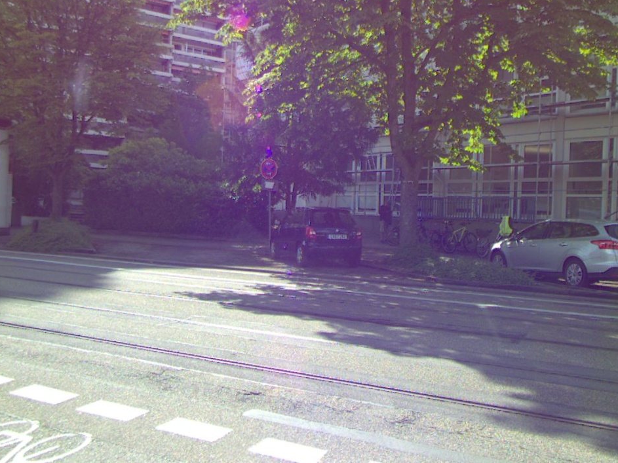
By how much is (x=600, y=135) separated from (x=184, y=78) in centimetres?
5081

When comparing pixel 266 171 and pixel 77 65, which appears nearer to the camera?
pixel 266 171

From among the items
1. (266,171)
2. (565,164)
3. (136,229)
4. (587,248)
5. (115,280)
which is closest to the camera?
(115,280)

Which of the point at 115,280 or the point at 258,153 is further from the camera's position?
the point at 258,153

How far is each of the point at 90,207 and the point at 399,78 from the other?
51.7 feet

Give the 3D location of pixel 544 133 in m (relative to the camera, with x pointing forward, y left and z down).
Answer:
(24.35, -8.71, -3.50)

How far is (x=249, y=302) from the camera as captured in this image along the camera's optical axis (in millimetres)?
8873

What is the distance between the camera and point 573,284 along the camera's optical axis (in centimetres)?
1267

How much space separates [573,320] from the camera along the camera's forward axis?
8.35 meters

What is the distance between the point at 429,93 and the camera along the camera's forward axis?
15.8 metres

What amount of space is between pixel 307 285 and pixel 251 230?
13345 millimetres

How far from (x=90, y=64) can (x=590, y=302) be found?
1853cm

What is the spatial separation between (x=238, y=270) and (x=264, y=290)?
3376 millimetres

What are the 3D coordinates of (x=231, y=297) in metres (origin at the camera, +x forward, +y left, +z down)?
(9.28, 1.12, 0.91)

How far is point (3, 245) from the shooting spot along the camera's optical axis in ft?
60.5

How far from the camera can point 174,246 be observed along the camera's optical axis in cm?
1966

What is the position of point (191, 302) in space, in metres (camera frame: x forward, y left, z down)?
(8.38, 1.54, 0.89)

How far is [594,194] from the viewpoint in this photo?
23.2 m

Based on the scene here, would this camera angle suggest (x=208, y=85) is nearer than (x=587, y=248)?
No

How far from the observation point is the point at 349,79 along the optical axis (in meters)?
19.6

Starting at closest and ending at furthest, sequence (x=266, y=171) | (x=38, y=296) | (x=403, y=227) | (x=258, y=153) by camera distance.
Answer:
(x=38, y=296), (x=403, y=227), (x=266, y=171), (x=258, y=153)

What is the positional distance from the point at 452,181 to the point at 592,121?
22.6ft

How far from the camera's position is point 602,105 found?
2250cm
